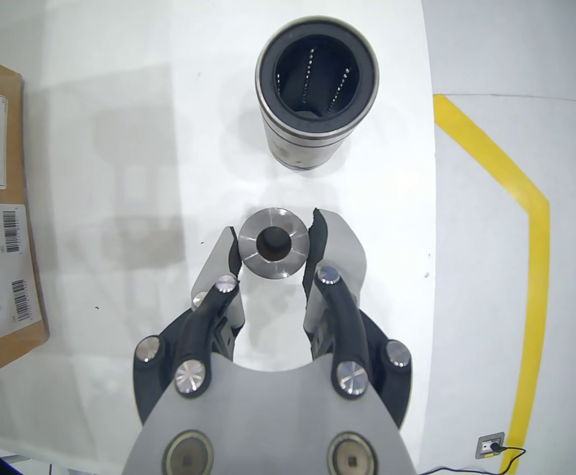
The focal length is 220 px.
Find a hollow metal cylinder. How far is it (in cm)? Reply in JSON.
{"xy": [317, 69], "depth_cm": 10.2}
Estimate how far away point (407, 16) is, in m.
0.139
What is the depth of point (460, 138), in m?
0.708
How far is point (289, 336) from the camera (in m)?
0.167
